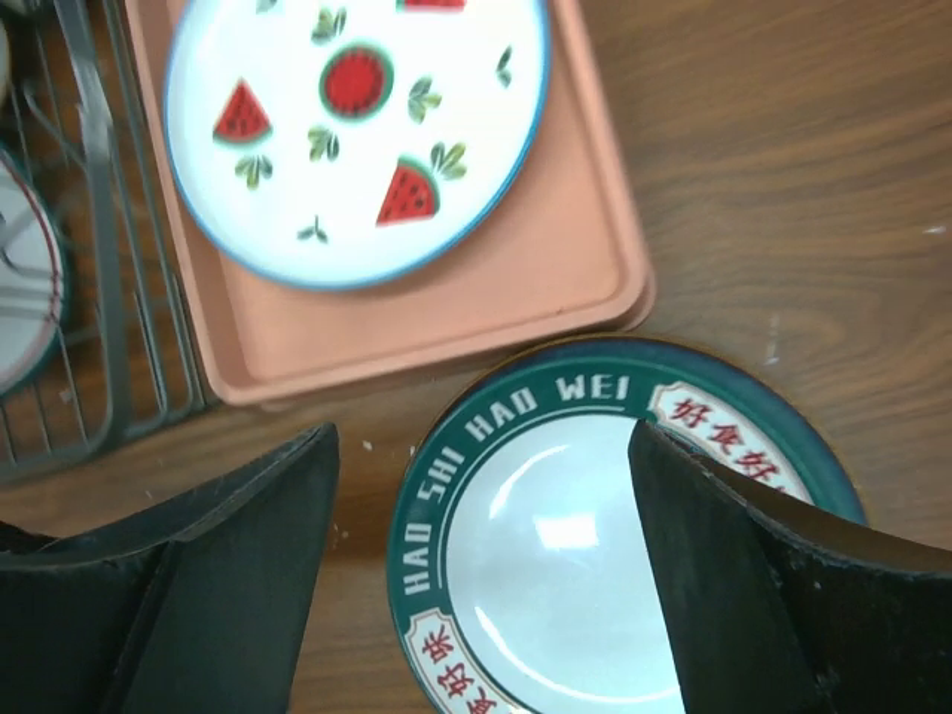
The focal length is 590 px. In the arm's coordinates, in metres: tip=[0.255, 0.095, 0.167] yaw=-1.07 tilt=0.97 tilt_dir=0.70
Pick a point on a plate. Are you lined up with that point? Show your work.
Plate: pixel (345, 137)
Going straight down, the gripper lands at: (559, 421)
Gap right in the image ≈ -0.105 m
Gap up in the image ≈ 0.143 m
Image right, in the arm's axes = (cos(yaw), sin(yaw)) = (cos(-1.07), sin(-1.07)) = (0.480, -0.877)
Image up, in the arm's axes = (-sin(yaw), cos(yaw)) = (0.877, 0.480)
Move = gap right * image right + gap up * image up = -0.105 * (0.480, -0.877) + 0.143 * (0.877, 0.480) = (0.075, 0.161) m
New position = tip + move = (0.255, 0.095) + (0.075, 0.161) = (0.330, 0.256) m
Distance to move = sqrt(0.075^2 + 0.161^2) = 0.178 m
Lined up (within 0.02 m)? 0.178 >= 0.02, so no
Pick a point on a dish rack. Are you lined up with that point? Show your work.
Dish rack: pixel (121, 378)
Going straight down, the gripper lands at: (559, 421)
Gap right in the image ≈ -0.160 m
Gap up in the image ≈ 0.018 m
Image right, in the arm's axes = (cos(yaw), sin(yaw)) = (cos(-1.07), sin(-1.07)) = (0.480, -0.877)
Image up, in the arm's axes = (-sin(yaw), cos(yaw)) = (0.877, 0.480)
Move = gap right * image right + gap up * image up = -0.160 * (0.480, -0.877) + 0.018 * (0.877, 0.480) = (-0.061, 0.149) m
New position = tip + move = (0.255, 0.095) + (-0.061, 0.149) = (0.194, 0.244) m
Distance to move = sqrt((-0.061)^2 + 0.149^2) = 0.161 m
Lined up (within 0.02 m)? 0.161 >= 0.02, so no
